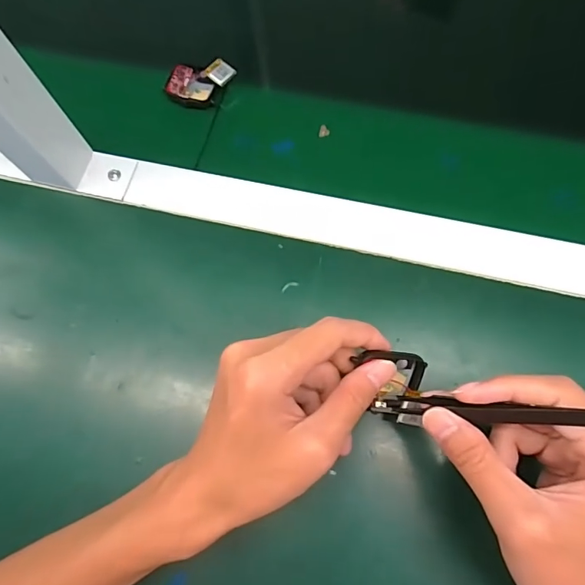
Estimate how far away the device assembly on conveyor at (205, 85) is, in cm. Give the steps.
Opposite edges: (169, 75), (235, 75)
True size ≈ 5.8 cm
Size in the image = 235 − 169 = 66 px
Focal length ≈ 440 px
Depth = focal length × true size ÷ size in the image = 440 × 5.8 ÷ 66 = 38.7 cm
